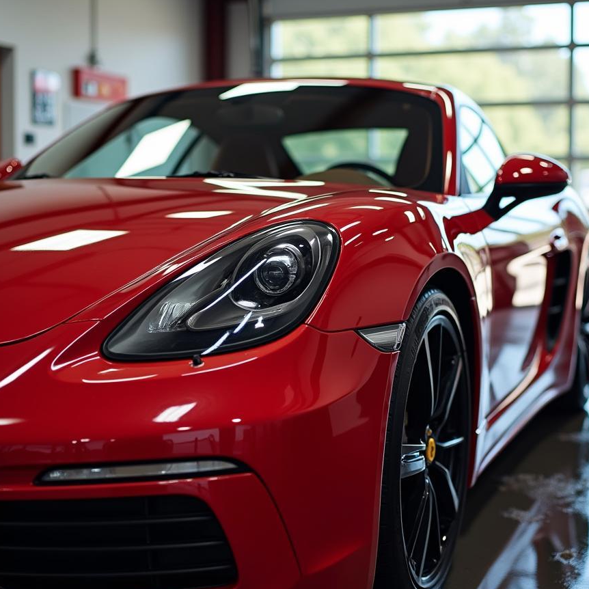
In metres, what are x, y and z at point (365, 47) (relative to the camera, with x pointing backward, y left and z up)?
(-10.82, -0.85, 2.93)

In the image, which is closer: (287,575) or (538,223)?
(287,575)

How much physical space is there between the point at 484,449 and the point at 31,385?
1.27 meters

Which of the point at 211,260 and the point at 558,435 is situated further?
the point at 558,435

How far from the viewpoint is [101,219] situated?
169 cm

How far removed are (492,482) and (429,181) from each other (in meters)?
1.05

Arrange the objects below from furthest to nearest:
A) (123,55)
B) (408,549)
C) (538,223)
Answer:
(123,55), (538,223), (408,549)

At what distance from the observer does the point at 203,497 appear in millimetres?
1236

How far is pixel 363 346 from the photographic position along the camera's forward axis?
4.64 ft

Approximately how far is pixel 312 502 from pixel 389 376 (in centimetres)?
26

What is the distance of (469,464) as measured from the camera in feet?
6.65

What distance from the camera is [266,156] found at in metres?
2.65

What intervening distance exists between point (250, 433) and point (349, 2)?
10241mm

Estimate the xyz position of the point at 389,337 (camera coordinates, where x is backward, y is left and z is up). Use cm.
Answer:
(-149, -16, -7)

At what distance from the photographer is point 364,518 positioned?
4.64ft

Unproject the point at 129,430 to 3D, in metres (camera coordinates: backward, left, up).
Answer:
(-1.21, 0.22, -0.18)

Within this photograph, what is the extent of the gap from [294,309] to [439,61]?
9746 millimetres

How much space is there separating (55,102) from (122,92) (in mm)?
1127

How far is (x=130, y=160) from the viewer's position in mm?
2495

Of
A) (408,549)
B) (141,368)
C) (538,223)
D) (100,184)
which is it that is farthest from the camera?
(538,223)

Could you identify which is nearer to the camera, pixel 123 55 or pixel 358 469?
pixel 358 469

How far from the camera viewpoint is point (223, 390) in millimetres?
1249

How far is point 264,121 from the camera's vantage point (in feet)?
8.46
